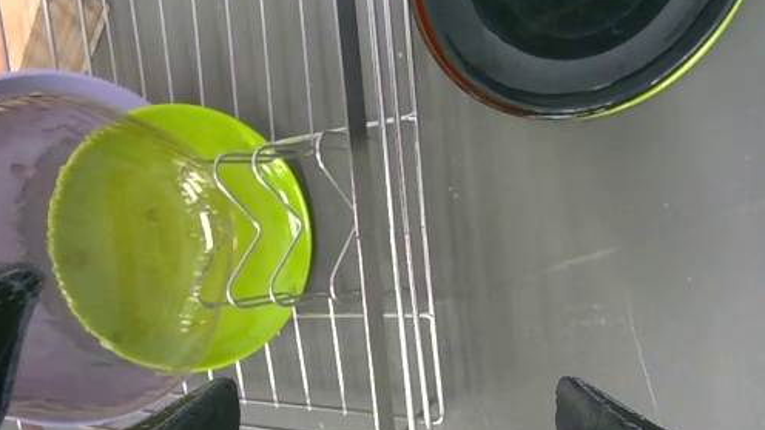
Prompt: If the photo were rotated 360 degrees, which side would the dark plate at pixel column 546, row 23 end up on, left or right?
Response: Right.

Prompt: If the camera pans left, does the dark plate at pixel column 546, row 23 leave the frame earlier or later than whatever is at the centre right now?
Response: Earlier.

